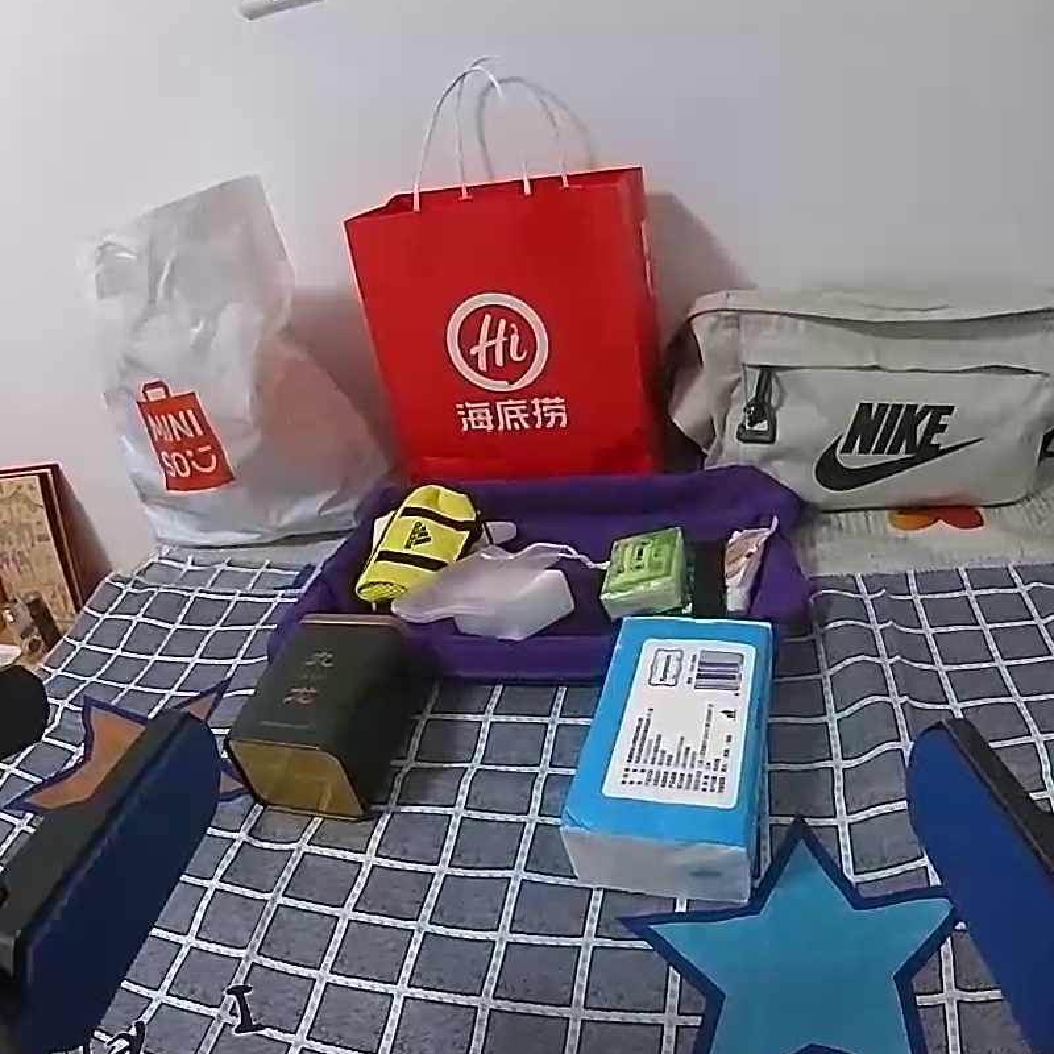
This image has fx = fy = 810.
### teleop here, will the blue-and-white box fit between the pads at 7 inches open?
Yes

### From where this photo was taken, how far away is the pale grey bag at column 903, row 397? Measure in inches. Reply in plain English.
23.7 inches from the camera.

